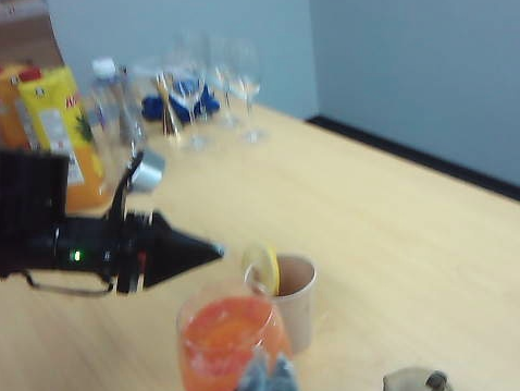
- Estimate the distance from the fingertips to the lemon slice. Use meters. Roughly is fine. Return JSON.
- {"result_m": 0.45}
